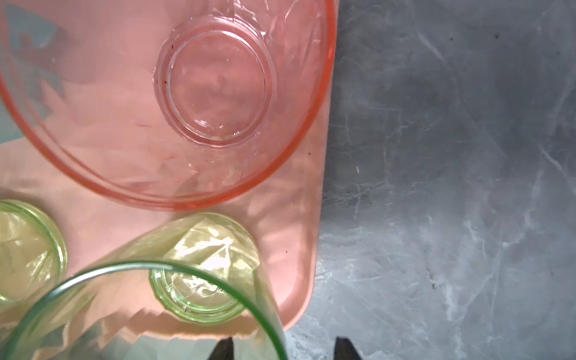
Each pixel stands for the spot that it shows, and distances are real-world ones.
Pixel (512, 207) and pixel (303, 232) sit about 13.2 cm from each other.
The distance from the camera to pixel (398, 304) is 18.9 cm.
The depth at pixel (432, 200) is 18.2 cm.
The distance between the lens and pixel (400, 264) is 18.6 cm.
